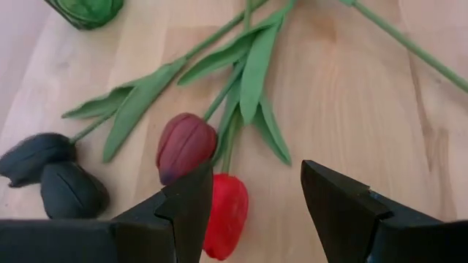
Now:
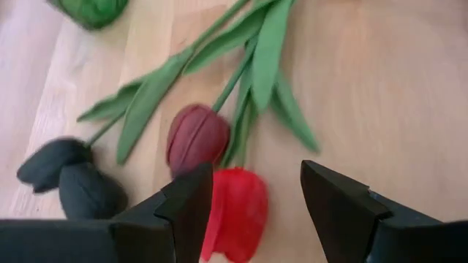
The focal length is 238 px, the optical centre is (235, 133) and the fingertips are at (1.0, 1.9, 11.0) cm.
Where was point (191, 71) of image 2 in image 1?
[184, 82]
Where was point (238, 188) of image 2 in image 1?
[223, 191]
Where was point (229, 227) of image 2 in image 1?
[213, 226]
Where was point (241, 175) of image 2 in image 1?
[226, 180]
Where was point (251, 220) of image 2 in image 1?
[235, 220]
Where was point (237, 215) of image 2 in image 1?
[221, 216]
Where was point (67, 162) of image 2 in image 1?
[51, 158]
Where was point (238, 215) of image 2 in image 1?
[222, 216]
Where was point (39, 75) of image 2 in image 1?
[17, 67]
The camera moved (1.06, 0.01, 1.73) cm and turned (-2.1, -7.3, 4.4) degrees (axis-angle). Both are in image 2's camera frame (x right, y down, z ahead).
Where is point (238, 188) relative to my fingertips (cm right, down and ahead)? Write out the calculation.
Match in image 1: (223, 191)
Lens distortion: small
With the camera's turn undone = (223, 191) rotated by (2.1, 7.3, -4.4) degrees = (257, 182)
Disparity in x = 257 - 238 = 19 px
Pixels from centre = 257 - 235 = 22 px
Depth = (focal length · move right - pixels from centre · move ahead) / disparity = (238 · 1.06 - 22 · 1.73) / 19 = (252.28 - 38.06) / 19 = 214.22 / 19 = 11.3 cm
Right of the camera = (x - centre x) · depth / focal length = (238 - 235) · 11.3 / 238 = 0.1 cm
Down from the camera = (y - centre y) · depth / focal length = (188 - 133) · 11.3 / 238 = 2.6 cm
Offset = (right, down, depth) - fingertips = (0.1, 2.6, 11.3) - (1.0, 1.9, 11.0) = (-0.9, 0.7, 0.3) cm
Would closing now pinch that exact spot? yes
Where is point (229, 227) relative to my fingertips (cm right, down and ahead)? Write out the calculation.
Match in image 1: (213, 226)
Lens distortion: small
With the camera's turn undone = (213, 226) rotated by (2.1, 7.3, -4.4) degrees = (250, 216)
Disparity in x = 250 - 229 = 21 px
Pixels from centre = 250 - 235 = 15 px
Depth = (focal length · move right - pixels from centre · move ahead) / disparity = (238 · 1.06 - 15 · 1.73) / 21 = (252.28 - 25.95) / 21 = 226.33 / 21 = 10.8 cm
Right of the camera = (x - centre x) · depth / focal length = (229 - 235) · 10.8 / 238 = -0.3 cm
Down from the camera = (y - centre y) · depth / focal length = (227 - 133) · 10.8 / 238 = 4.3 cm
Offset = (right, down, depth) - fingertips = (-0.3, 4.3, 10.8) - (1.0, 1.9, 11.0) = (-1.3, 2.4, -0.2) cm
Would closing now pinch that exact spot? no
